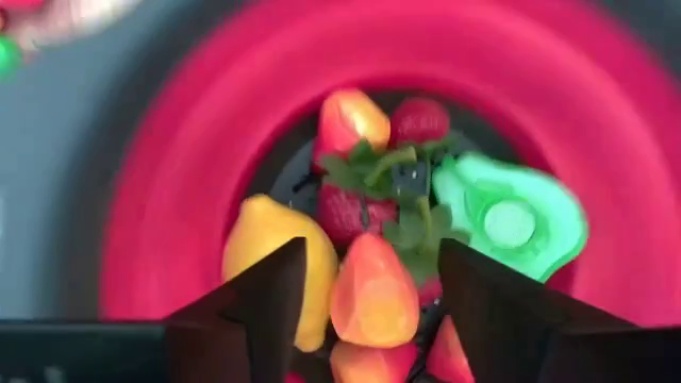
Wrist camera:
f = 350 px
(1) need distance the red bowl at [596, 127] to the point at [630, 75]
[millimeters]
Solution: 19 millimeters
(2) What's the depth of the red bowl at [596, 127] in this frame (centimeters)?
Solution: 11.9 centimeters
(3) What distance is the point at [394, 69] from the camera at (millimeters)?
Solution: 132 millimeters
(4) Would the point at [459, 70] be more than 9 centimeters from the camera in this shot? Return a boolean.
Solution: True
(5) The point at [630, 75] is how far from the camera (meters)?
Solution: 0.106 meters
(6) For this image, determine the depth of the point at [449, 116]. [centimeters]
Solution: 14.8 centimeters
